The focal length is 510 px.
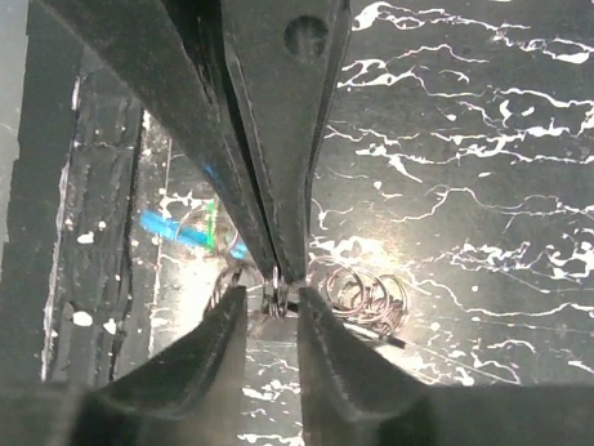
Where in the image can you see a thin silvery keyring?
[276, 291]

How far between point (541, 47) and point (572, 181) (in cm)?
12.5

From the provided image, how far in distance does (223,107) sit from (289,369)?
385 millimetres

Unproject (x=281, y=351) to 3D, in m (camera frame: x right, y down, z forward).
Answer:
(-0.014, 0.117, 0.458)

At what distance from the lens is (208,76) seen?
0.099 metres

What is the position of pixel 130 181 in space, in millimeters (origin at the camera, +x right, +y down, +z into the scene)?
(-160, -40, 481)

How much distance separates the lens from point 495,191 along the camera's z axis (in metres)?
0.460

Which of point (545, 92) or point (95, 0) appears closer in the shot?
point (95, 0)

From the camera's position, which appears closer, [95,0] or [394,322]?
[95,0]

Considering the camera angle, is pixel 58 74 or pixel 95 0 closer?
pixel 95 0

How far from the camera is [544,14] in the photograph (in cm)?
46.9

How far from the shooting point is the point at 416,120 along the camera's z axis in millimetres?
467

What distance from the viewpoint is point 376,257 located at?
0.461 m

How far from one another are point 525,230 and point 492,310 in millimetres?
77

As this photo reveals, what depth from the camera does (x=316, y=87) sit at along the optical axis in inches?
3.83

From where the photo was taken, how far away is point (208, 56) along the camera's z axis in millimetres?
98

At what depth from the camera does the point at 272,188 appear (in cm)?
11.9

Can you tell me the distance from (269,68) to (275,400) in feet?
1.343
